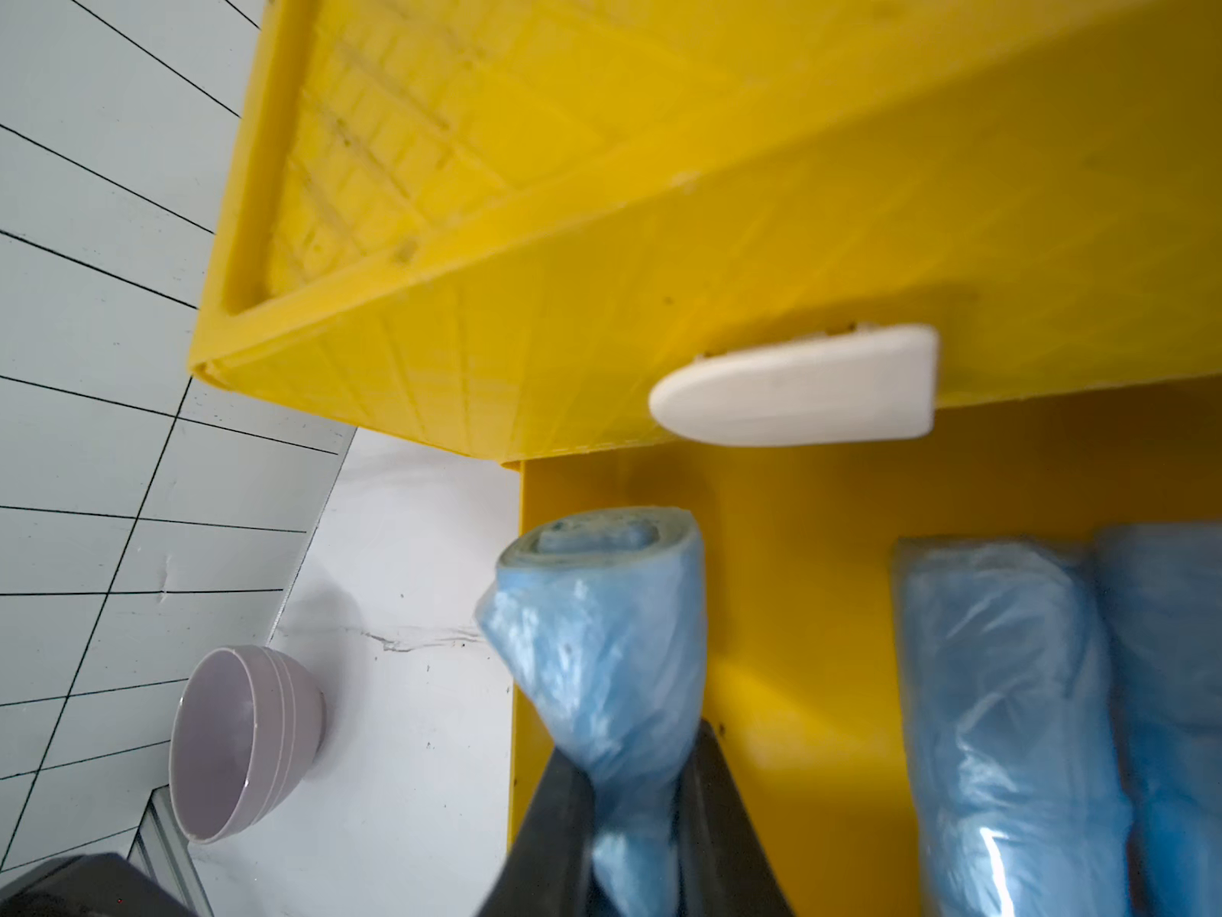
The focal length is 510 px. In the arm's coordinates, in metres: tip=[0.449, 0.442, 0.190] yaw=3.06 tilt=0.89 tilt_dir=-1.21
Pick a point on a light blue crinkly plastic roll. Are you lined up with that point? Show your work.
Light blue crinkly plastic roll: pixel (1023, 807)
Spot straight below the gripper: (767, 700)
Offset right in the image: about 0.064 m
Offset up in the image: about -0.014 m
Image right, in the arm's axes = (cos(yaw), sin(yaw)) = (cos(3.06), sin(3.06)) = (-0.997, 0.082)
Image up, in the arm's axes = (-sin(yaw), cos(yaw)) = (-0.082, -0.997)
Move = offset right * image right + offset up * image up = 0.064 * (-0.997, 0.082) + (-0.014) * (-0.082, -0.997) = (-0.063, 0.019) m
Target = tip + move = (0.449, 0.442) + (-0.063, 0.019) = (0.386, 0.461) m
Distance to move = sqrt((-0.063)^2 + 0.019^2) = 0.066 m
Lined up (within 0.02 m)? 0.066 >= 0.02, so no
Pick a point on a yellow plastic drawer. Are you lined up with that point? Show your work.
Yellow plastic drawer: pixel (544, 199)
Spot straight below the gripper: (767, 700)
Offset right in the image: about 0.019 m, ignoring height (the point only appears left of the landing spot because of the viewpoint)
Offset up in the image: about 0.060 m
Image right, in the arm's axes = (cos(yaw), sin(yaw)) = (cos(3.06), sin(3.06)) = (-0.997, 0.082)
Image up, in the arm's axes = (-sin(yaw), cos(yaw)) = (-0.082, -0.997)
Move = offset right * image right + offset up * image up = 0.019 * (-0.997, 0.082) + 0.060 * (-0.082, -0.997) = (-0.024, -0.058) m
Target = tip + move = (0.449, 0.442) + (-0.024, -0.058) = (0.425, 0.384) m
Distance to move = sqrt((-0.024)^2 + (-0.058)^2) = 0.063 m
Lined up (within 0.02 m)? 0.063 >= 0.02, so no
